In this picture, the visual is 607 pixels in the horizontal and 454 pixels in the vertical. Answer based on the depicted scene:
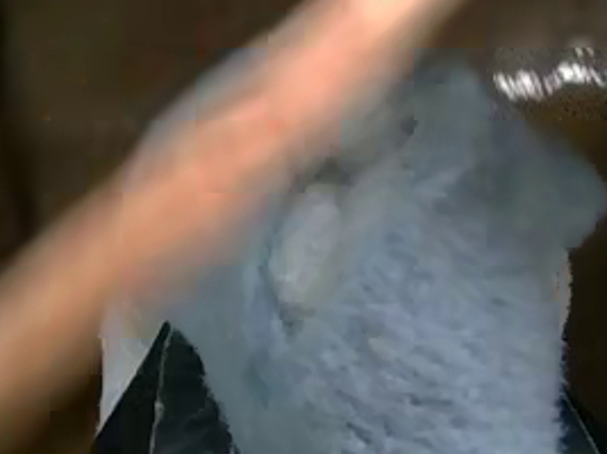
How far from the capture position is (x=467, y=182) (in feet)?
0.21

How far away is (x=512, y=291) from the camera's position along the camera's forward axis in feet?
0.20

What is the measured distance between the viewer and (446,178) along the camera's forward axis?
6.3cm

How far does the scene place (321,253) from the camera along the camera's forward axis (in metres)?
0.06

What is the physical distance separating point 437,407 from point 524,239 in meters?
0.01

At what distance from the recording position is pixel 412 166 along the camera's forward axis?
0.06 meters

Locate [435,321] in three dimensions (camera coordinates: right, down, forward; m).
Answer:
(0.009, 0.006, 0.059)

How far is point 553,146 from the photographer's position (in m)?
0.07

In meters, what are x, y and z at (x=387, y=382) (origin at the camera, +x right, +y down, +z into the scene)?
(0.005, 0.010, 0.058)

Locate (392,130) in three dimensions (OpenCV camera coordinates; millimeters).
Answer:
(6, -7, 64)

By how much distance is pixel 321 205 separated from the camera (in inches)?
2.46

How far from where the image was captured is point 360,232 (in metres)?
0.06

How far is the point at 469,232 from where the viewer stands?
0.06 m
